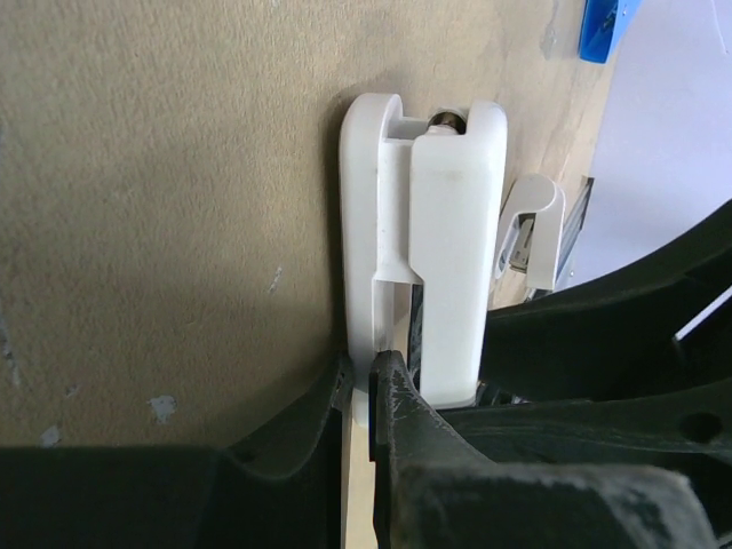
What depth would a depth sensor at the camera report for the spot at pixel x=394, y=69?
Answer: About 13.6 cm.
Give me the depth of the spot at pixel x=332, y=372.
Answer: About 12.2 cm.
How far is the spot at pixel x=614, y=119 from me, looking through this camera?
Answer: About 58.8 cm.
